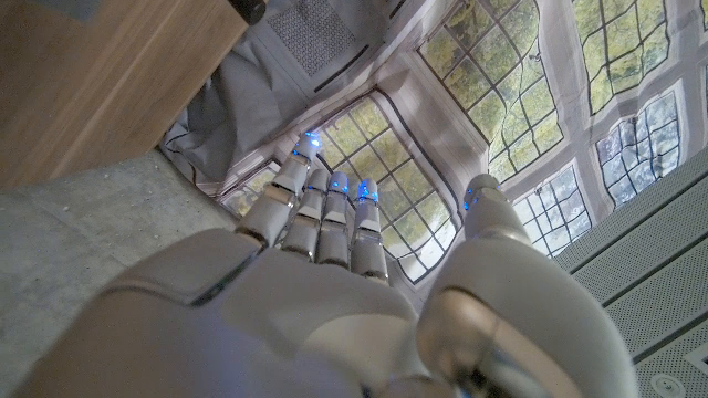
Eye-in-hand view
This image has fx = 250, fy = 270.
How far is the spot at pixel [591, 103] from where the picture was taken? 48.3 cm
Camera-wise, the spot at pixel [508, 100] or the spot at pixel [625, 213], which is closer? the spot at pixel [508, 100]
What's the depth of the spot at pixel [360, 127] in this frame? 46.2 cm
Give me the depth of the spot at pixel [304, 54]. 44.6 cm
